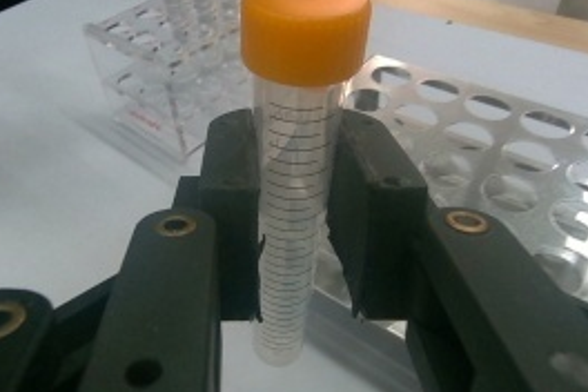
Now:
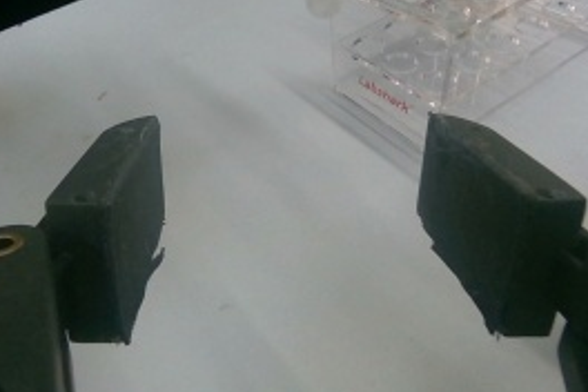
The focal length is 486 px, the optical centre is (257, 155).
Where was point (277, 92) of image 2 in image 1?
[66, 127]
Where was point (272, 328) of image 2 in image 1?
hidden
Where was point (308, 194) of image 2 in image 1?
[81, 208]
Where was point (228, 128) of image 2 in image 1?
[18, 162]
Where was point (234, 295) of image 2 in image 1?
hidden
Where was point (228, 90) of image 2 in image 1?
[22, 130]
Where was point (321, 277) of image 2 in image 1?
[84, 271]
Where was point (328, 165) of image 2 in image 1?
[101, 182]
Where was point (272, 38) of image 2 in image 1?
[68, 82]
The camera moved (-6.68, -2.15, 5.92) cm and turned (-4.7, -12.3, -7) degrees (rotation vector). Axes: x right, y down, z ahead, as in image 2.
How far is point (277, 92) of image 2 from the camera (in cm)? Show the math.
Match in image 1: (66, 127)
Lens distortion: small
With the camera's turn undone = (66, 127) rotated by (4.7, 12.3, 7) degrees = (184, 74)
Parallax in x = 184 - 277 = -93 px
Pixels from centre = 184 - 257 = -73 px
Depth = (focal length * move right - pixels from centre * move ahead) / parallax = (486 * (-6.68) - (-73) * 5.92) / (-93) = (-3246.48 - (-432.16)) / (-93) = -2814.32 / (-93) = 30.3 cm
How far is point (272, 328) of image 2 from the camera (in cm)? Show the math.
Match in image 1: hidden, so can't triangulate
Estimated depth ~ 19.5 cm
